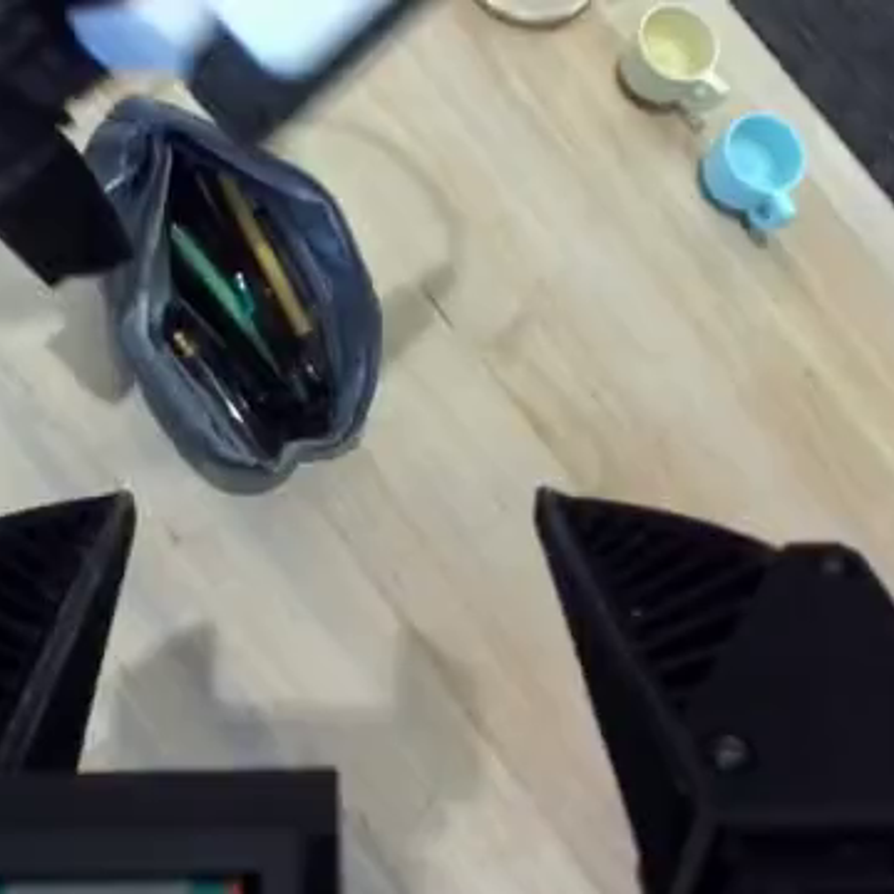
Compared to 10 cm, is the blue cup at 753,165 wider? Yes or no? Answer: No
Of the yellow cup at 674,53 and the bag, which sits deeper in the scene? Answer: yellow cup
